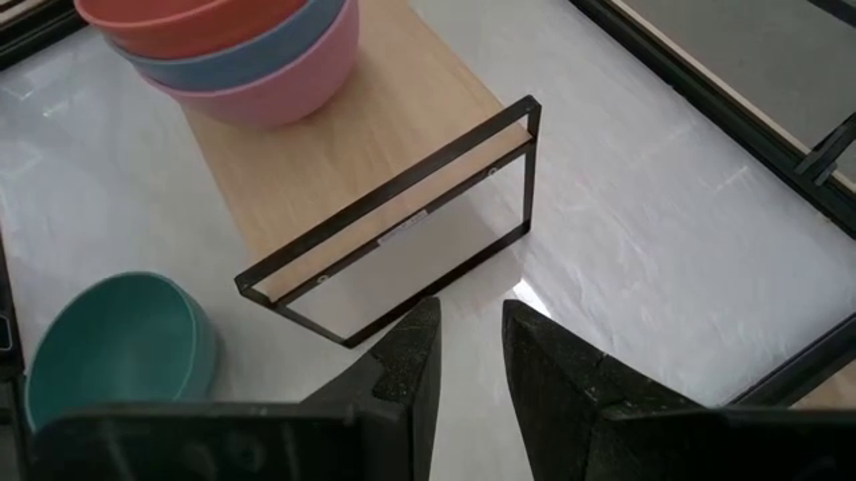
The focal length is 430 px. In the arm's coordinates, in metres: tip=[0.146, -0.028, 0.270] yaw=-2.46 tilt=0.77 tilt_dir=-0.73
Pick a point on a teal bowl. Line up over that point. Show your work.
Teal bowl: pixel (114, 349)
Where the gripper would land: (500, 388)
Offset right in the picture ≈ -0.354 m
Offset up in the picture ≈ 0.032 m
Picture right, in the arm's axes = (cos(yaw), sin(yaw)) = (cos(-2.46), sin(-2.46)) = (-0.777, -0.630)
Picture up, in the arm's axes = (-sin(yaw), cos(yaw)) = (0.630, -0.777)
Move = offset right × picture right + offset up × picture up = -0.354 × (-0.777, -0.630) + 0.032 × (0.630, -0.777) = (0.295, 0.198) m
Goal = tip + move = (0.146, -0.028) + (0.295, 0.198) = (0.441, 0.170) m
Distance to move = √(0.295² + 0.198²) = 0.355 m
Already lined up (within 0.02 m)? 0.355 ≥ 0.02, so no
